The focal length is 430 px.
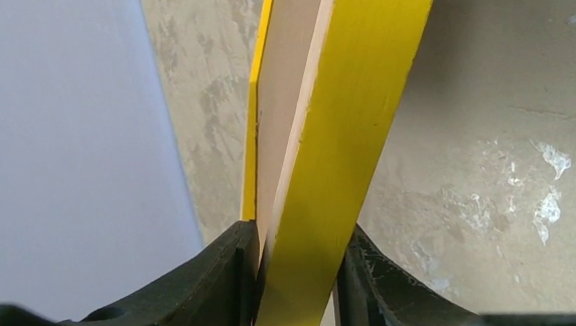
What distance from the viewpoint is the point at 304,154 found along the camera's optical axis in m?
0.10

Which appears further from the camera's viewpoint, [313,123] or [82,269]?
[82,269]

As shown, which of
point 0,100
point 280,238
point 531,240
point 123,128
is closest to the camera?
point 280,238

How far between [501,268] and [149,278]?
0.44 meters

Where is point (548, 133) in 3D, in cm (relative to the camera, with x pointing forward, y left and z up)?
(27.0, -17.1, 1.9)

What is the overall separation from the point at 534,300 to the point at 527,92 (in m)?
0.15

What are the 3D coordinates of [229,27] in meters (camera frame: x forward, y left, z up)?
(0.462, 0.061, 0.143)

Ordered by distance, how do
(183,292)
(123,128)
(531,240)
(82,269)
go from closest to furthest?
(183,292), (531,240), (82,269), (123,128)

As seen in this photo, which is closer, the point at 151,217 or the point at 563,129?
the point at 563,129

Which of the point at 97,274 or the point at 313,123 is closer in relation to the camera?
the point at 313,123

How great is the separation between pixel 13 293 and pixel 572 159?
54.1 cm

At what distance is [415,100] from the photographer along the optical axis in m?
0.33

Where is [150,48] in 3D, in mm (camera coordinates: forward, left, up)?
(580, 179, 150)

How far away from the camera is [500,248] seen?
31.1cm

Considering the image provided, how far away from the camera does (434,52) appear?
311 mm

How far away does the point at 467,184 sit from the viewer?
1.043ft

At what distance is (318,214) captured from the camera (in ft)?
0.34

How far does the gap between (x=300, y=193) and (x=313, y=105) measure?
22 millimetres

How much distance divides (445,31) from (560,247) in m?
0.17

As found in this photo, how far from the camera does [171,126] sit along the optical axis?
0.61 m

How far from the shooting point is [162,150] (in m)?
0.61

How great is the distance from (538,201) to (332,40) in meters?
0.26

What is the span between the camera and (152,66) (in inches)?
23.68
